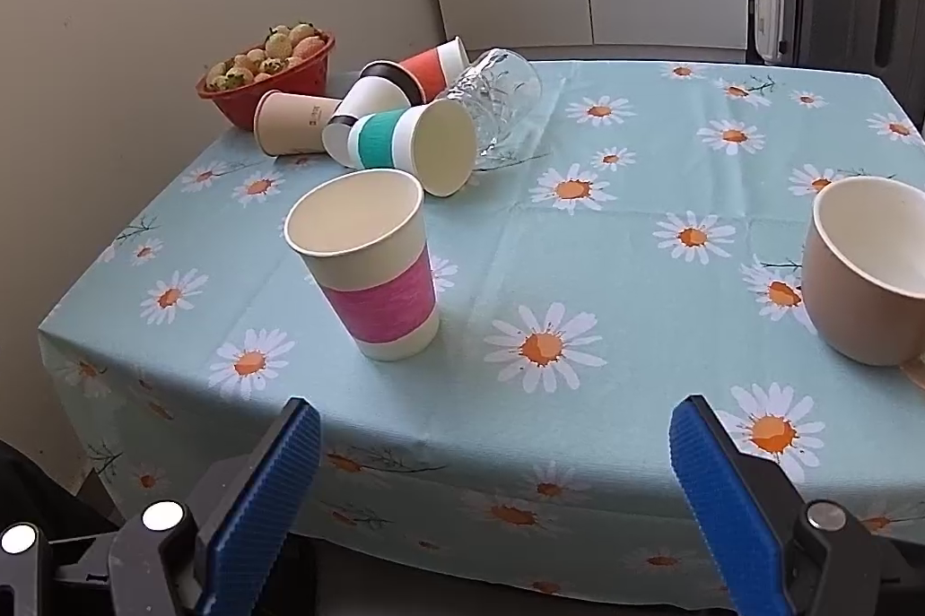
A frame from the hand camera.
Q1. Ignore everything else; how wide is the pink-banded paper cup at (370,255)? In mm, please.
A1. 59

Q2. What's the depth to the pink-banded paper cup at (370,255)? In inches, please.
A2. 10.1

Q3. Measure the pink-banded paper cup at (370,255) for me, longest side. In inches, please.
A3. 4.2

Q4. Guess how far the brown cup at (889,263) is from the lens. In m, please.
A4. 0.271

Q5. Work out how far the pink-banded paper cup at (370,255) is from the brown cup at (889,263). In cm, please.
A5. 29.8

